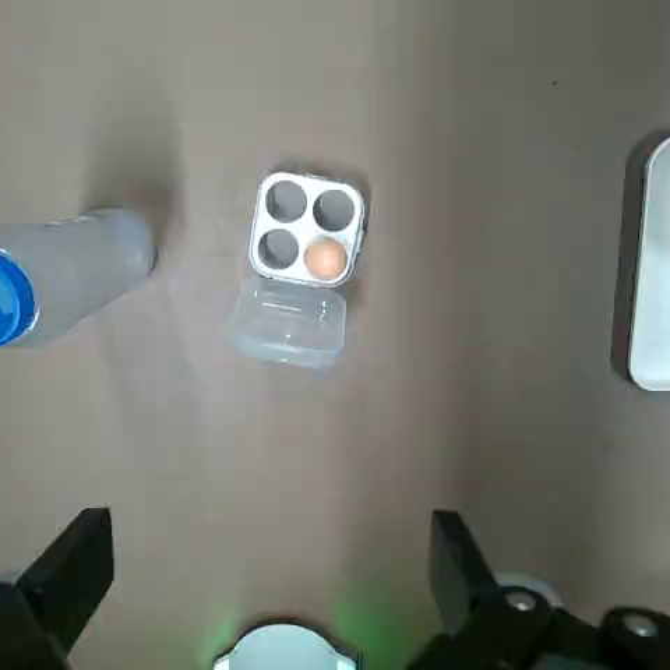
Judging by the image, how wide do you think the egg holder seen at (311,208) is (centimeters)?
~10.9 cm
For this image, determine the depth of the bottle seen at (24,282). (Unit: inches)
~13.9 in
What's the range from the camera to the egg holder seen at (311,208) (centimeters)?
~52.9 cm
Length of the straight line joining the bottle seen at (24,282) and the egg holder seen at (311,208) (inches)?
~10.8 in
